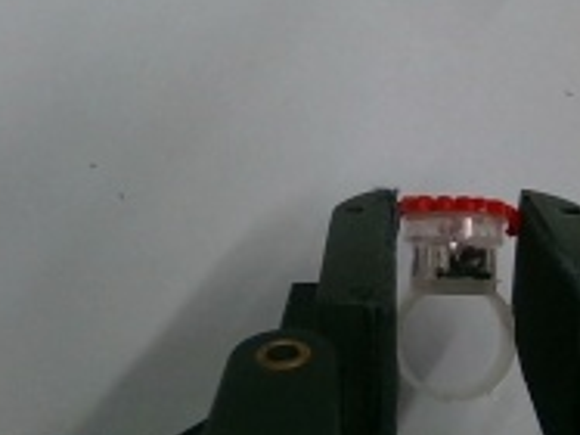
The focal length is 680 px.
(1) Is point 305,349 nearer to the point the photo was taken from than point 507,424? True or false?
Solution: True
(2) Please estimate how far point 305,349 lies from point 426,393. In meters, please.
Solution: Roughly 0.059 m in a straight line.
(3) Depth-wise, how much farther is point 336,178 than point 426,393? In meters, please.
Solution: Point 336,178 sits 0.024 m further back.
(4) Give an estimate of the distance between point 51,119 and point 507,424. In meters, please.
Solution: I'd say 0.109 m.
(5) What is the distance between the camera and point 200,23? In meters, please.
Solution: Somewhere near 0.156 m.
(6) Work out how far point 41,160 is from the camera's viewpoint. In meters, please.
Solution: Somewhere near 0.141 m.
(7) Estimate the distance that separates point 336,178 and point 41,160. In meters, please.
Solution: Somewhere around 0.059 m.
